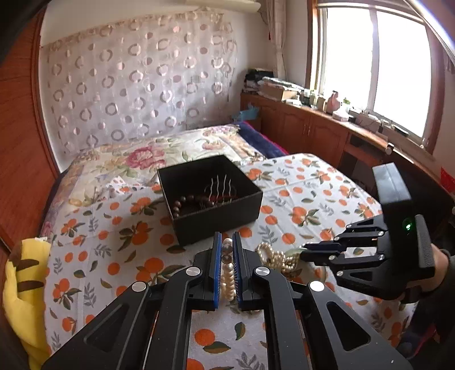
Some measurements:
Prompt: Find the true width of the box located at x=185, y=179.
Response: 14.4 cm wide.

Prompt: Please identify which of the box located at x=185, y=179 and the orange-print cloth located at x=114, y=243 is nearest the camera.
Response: The orange-print cloth sits closer.

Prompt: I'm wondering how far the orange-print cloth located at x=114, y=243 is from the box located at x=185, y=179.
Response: Best guess: 16.7 cm.

